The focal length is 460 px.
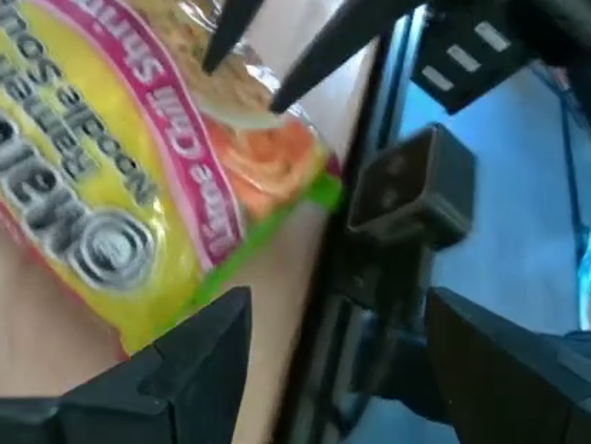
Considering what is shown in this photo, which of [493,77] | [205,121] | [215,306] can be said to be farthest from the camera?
[493,77]

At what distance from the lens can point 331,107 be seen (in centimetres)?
24.8

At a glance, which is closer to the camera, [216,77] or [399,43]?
[216,77]

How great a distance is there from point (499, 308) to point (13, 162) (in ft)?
5.76

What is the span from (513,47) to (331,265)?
1.582 ft

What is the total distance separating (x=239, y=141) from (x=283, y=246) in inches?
2.65

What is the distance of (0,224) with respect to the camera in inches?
5.57

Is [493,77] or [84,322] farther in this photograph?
[493,77]

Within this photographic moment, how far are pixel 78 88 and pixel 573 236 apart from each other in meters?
2.47

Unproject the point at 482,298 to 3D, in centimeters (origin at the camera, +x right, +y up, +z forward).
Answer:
(65.7, -26.8, 161.5)

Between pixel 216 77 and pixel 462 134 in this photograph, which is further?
pixel 462 134

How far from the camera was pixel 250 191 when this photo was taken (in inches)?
6.37

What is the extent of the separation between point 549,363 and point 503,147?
7.491 feet

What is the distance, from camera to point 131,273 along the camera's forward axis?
0.14m

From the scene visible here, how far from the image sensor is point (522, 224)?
6.414 feet

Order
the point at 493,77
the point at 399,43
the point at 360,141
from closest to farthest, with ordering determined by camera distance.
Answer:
the point at 360,141, the point at 399,43, the point at 493,77

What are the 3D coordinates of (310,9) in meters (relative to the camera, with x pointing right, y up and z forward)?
(0.009, 0.123, 0.266)

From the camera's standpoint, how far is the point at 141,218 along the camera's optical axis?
0.15 metres

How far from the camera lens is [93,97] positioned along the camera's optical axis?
0.14 m

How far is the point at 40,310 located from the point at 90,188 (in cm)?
4.1

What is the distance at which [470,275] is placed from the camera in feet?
5.34

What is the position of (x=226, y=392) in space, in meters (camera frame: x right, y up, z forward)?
(-0.012, -0.031, 0.083)

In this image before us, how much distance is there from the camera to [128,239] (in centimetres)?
14.5
